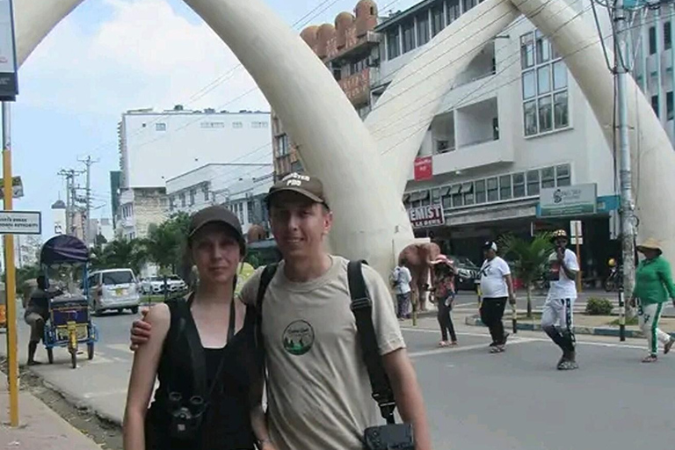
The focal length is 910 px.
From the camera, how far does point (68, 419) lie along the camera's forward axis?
10367 millimetres

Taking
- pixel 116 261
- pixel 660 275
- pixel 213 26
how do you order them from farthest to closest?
pixel 116 261
pixel 213 26
pixel 660 275

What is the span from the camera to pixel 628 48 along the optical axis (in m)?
31.6

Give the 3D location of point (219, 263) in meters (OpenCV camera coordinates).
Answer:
(-0.40, 0.13, 3.11)

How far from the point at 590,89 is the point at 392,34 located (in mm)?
22015

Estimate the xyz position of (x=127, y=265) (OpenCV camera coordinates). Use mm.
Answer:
(-14149, 2759, 61656)

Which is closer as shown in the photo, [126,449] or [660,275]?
[126,449]

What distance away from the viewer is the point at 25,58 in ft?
55.6

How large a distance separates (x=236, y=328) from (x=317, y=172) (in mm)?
24318

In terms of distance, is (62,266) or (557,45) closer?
(62,266)

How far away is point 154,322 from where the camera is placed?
303 centimetres

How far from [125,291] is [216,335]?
3216 centimetres

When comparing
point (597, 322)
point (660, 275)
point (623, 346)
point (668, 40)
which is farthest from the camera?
point (668, 40)

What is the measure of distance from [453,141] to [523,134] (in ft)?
23.1

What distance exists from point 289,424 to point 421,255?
23624 millimetres

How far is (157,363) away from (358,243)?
2438 cm

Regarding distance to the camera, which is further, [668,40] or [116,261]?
[116,261]

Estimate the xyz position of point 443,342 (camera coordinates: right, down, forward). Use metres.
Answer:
(1.81, 2.00, 15.59)

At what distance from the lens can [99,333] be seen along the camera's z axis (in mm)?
24484

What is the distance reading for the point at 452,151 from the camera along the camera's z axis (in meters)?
43.5

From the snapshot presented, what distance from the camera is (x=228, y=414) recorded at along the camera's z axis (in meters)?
3.01

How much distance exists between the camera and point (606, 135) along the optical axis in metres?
29.4

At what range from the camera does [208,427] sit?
297 centimetres
